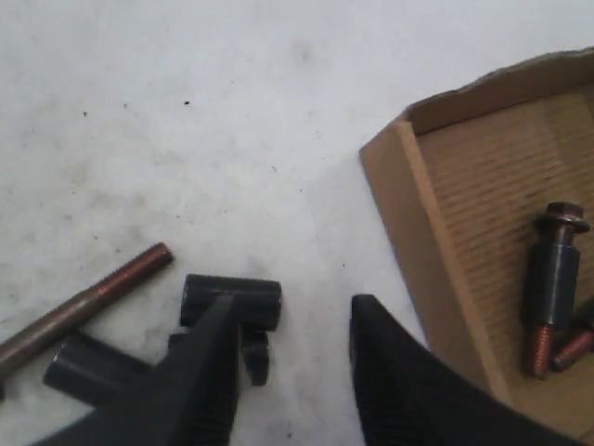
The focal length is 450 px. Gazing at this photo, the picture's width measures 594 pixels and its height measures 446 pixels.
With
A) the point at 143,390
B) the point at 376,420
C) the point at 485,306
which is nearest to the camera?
the point at 143,390

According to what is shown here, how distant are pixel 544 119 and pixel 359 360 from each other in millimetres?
171

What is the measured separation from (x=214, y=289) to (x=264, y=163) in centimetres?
5.4

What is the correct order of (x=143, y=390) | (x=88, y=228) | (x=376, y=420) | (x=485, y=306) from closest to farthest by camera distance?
(x=143, y=390), (x=376, y=420), (x=88, y=228), (x=485, y=306)

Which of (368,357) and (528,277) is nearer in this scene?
(368,357)

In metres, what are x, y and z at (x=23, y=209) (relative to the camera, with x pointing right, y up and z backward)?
(-0.094, -0.003, -0.159)

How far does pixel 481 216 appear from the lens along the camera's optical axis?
0.20 m

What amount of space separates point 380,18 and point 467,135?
0.07 m

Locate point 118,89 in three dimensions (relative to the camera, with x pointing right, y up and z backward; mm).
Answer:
(-67, 42, -173)

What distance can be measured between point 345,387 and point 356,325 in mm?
80

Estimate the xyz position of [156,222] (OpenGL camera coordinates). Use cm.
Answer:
(-5.2, -0.7, -16.9)

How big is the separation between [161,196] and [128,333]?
0.163ft

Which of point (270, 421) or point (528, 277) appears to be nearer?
point (270, 421)

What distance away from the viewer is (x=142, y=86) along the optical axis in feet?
0.57

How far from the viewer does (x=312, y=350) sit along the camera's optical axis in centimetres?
17.7

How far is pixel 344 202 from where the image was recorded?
190 millimetres

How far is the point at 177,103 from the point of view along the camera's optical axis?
178 mm

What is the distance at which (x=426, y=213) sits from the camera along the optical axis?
0.16 metres

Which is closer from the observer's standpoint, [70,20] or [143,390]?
[143,390]

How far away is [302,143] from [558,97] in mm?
133

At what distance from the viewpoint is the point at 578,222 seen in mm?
193

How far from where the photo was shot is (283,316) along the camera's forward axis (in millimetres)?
176

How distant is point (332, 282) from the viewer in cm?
18.3
